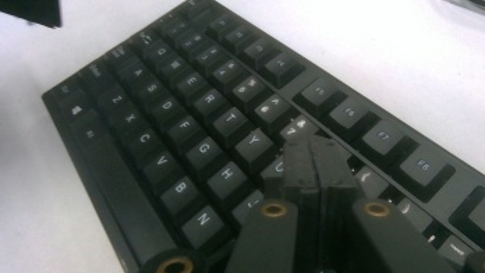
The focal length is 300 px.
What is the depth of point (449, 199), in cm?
11.2
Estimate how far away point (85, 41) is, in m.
0.239
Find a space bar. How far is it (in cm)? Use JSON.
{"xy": [142, 229], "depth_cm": 12.7}
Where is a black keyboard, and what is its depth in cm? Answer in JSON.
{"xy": [177, 114], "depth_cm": 15.5}
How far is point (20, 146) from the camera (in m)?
0.188
